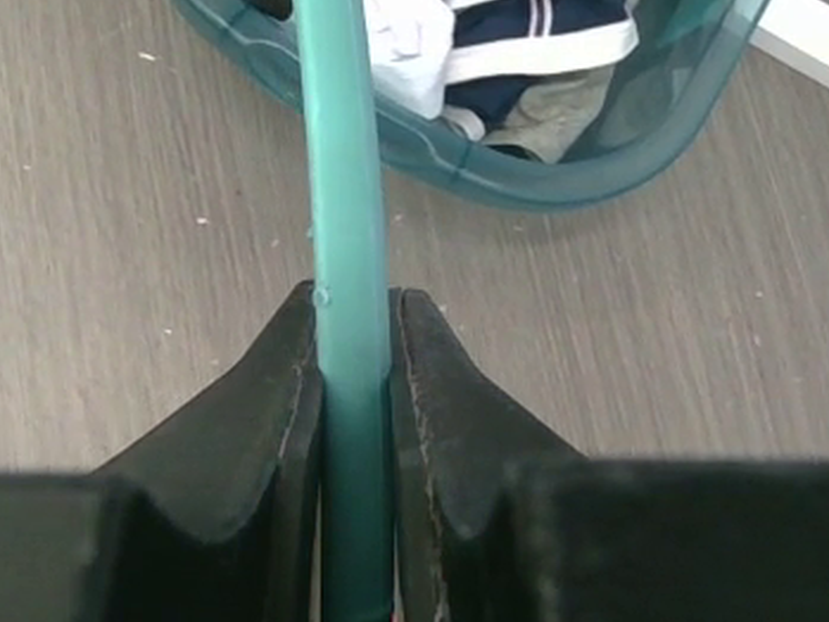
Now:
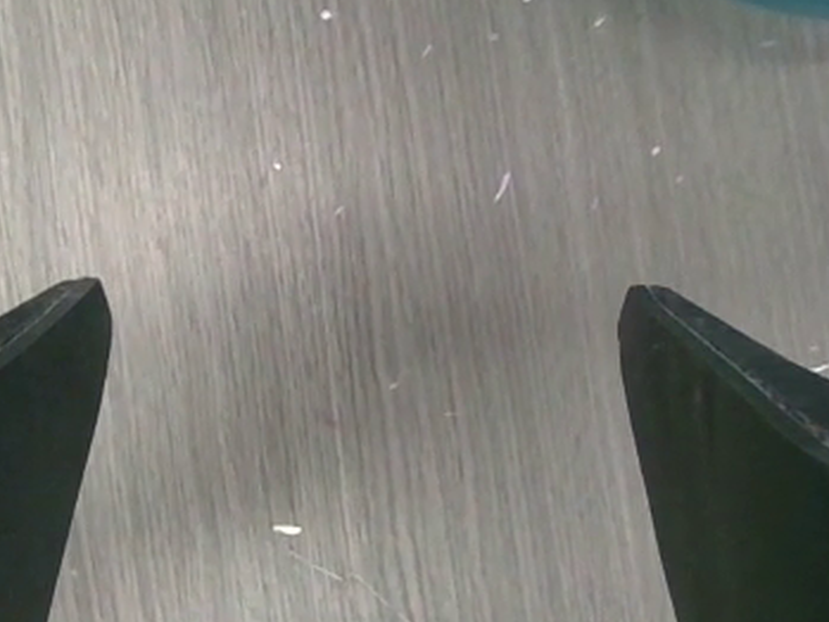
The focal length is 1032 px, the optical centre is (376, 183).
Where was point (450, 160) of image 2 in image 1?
hidden
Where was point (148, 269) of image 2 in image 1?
[72, 412]
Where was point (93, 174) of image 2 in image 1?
[30, 343]
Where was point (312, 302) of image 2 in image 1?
hidden
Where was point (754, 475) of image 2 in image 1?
on the gripper
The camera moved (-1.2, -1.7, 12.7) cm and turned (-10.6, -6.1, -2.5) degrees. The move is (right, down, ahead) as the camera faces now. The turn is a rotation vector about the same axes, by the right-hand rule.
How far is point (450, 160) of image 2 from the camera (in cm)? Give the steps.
In image 1: hidden, so can't triangulate
Depth ~ 32.3 cm
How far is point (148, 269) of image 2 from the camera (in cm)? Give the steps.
In image 1: (72, 412)
Lens distortion: small
With the camera's turn undone = (72, 412) rotated by (10.6, 6.1, 2.5) degrees = (189, 204)
Disparity in y = 204 - 269 = -65 px
Pixels from centre = 204 - 183 = 21 px
Depth = (focal length * move down - pixels from centre * move ahead) / disparity = (1032 * (-1.7) - 21 * 12.7) / (-65) = (-1754.4 - 266.7) / (-65) = -2021.1 / (-65) = 31.1 cm
